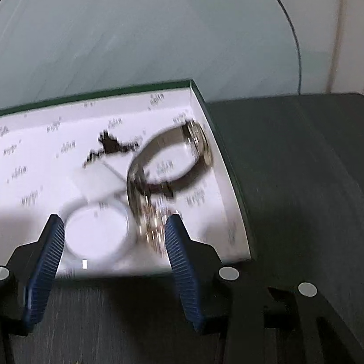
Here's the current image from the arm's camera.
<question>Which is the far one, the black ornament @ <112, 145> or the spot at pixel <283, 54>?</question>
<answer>That's the spot at pixel <283, 54>.</answer>
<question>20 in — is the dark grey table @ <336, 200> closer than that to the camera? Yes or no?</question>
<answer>Yes</answer>
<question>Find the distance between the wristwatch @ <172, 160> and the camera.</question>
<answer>The camera is 10.1 in from the wristwatch @ <172, 160>.</answer>
